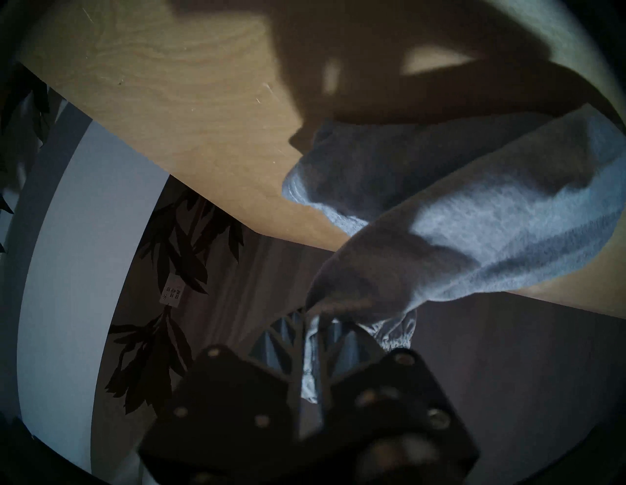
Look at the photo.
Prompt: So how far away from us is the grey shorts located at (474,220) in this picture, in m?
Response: Around 0.091 m

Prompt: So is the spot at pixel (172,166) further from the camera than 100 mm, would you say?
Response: Yep

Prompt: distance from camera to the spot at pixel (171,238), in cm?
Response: Around 91.0 cm

